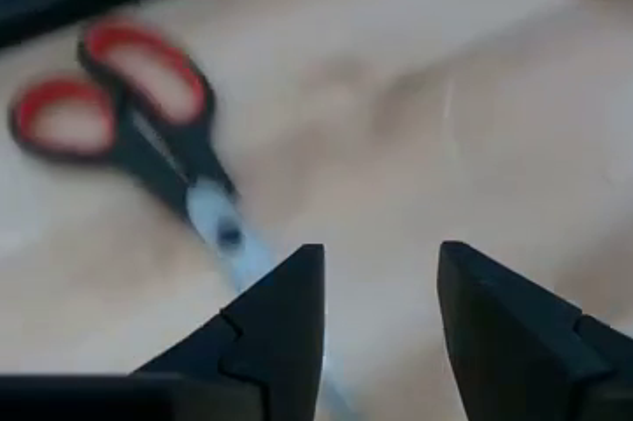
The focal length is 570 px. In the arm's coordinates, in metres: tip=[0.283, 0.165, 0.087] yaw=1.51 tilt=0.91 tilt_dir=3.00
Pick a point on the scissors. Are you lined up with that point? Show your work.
Scissors: pixel (141, 130)
Spot straight below the gripper: (338, 376)
Gap right in the image ≈ -0.079 m
Gap up in the image ≈ 0.091 m
Image right, in the arm's axes = (cos(yaw), sin(yaw)) = (cos(1.51), sin(1.51)) = (0.061, 0.998)
Image up, in the arm's axes = (-sin(yaw), cos(yaw)) = (-0.998, 0.061)
Move = gap right * image right + gap up * image up = -0.079 * (0.061, 0.998) + 0.091 * (-0.998, 0.061) = (-0.096, -0.073) m
Target = tip + move = (0.283, 0.165) + (-0.096, -0.073) = (0.187, 0.092) m
Distance to move = sqrt((-0.096)^2 + (-0.073)^2) = 0.121 m
Lined up (within 0.02 m)? 0.121 >= 0.02, so no
